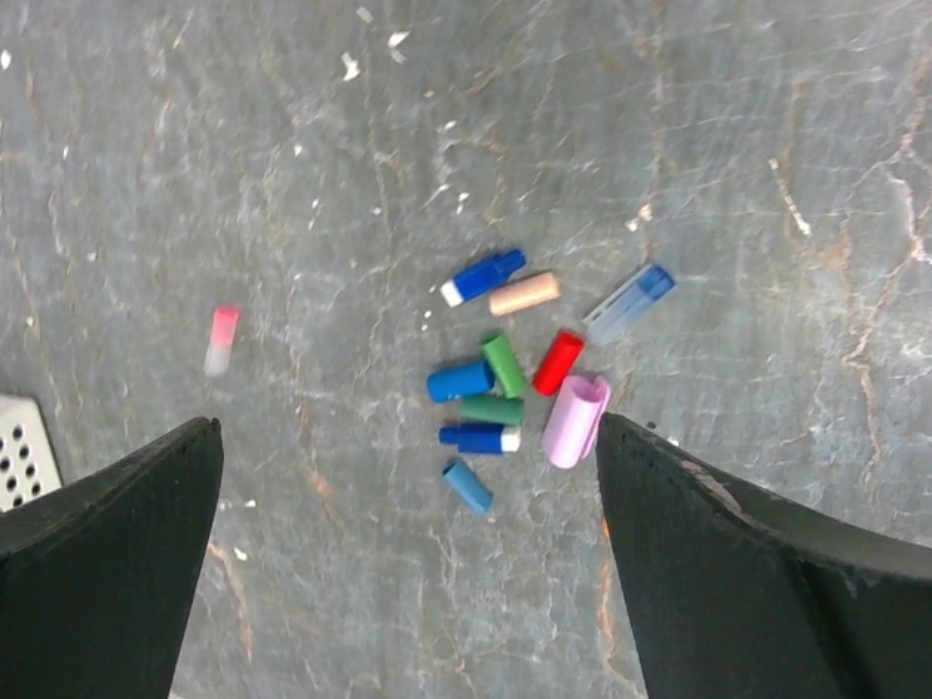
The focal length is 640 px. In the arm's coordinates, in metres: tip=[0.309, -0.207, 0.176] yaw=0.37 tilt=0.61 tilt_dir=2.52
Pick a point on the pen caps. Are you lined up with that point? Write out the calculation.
Pen caps: pixel (502, 365)
Spot straight below the gripper: (537, 260)
Gap right in the image ≈ -0.011 m
Gap up in the image ≈ -0.050 m
Image right, in the arm's axes = (cos(yaw), sin(yaw)) = (cos(0.37), sin(0.37)) = (0.932, 0.362)
Image up, in the arm's axes = (-sin(yaw), cos(yaw)) = (-0.362, 0.932)
Move = gap right × image right + gap up × image up = -0.011 × (0.932, 0.362) + (-0.050) × (-0.362, 0.932) = (0.008, -0.051) m
New position = tip + move = (0.309, -0.207) + (0.008, -0.051) = (0.317, -0.258) m
Distance to move = √(0.008² + (-0.051)²) = 0.052 m
Lined up (within 0.02 m)? 0.052 ≥ 0.02, so no
